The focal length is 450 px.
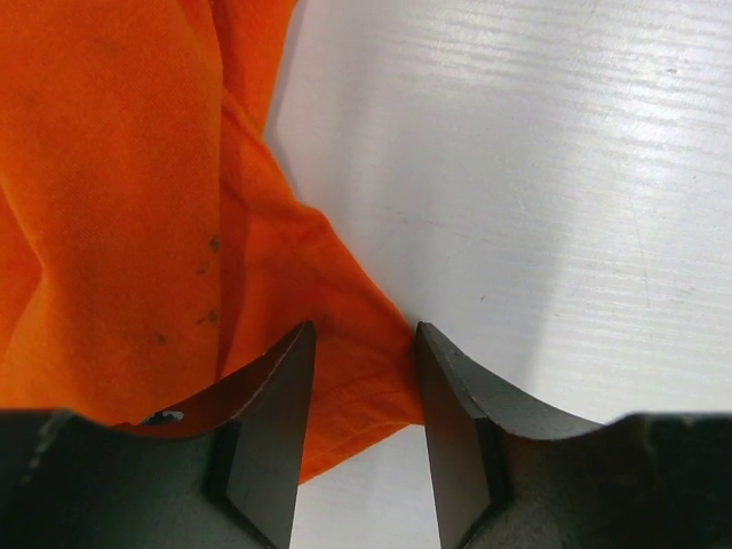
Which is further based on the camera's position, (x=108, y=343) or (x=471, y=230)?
(x=471, y=230)

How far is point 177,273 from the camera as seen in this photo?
0.383 feet

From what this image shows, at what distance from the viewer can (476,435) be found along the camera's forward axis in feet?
0.222

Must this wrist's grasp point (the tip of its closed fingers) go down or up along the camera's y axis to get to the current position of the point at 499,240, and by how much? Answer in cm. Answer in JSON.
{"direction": "up", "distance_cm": 2.9}

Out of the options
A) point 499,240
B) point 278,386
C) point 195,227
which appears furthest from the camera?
point 499,240

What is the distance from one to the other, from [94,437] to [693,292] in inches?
6.00

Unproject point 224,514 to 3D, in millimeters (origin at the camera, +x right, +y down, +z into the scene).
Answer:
(-21, 34, 65)

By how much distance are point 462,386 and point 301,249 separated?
7.0cm

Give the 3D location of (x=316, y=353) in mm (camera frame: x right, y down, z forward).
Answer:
(-17, 24, 152)

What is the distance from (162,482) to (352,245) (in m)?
0.100

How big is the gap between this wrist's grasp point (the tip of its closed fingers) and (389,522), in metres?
0.085

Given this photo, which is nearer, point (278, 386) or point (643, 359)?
point (278, 386)

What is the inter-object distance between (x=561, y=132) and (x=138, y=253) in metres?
0.116

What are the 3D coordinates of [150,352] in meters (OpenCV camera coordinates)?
(-0.058, 0.019, 0.119)

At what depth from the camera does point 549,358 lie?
0.477 ft

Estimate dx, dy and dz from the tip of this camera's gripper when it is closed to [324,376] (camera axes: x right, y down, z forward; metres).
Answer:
(-0.013, 0.016, 0.006)

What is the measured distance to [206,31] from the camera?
0.104 m

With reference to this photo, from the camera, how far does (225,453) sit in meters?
0.061

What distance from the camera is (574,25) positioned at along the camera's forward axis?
0.114 meters

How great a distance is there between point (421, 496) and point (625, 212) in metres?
0.124

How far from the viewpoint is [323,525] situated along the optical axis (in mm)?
185

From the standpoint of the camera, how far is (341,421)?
0.160m

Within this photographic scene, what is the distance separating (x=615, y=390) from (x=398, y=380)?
0.233 feet

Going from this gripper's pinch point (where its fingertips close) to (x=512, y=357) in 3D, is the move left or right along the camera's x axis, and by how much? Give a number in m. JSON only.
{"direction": "right", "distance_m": 0.049}

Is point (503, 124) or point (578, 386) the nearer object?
point (503, 124)

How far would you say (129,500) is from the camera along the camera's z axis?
0.145ft

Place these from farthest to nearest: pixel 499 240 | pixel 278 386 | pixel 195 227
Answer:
1. pixel 499 240
2. pixel 195 227
3. pixel 278 386
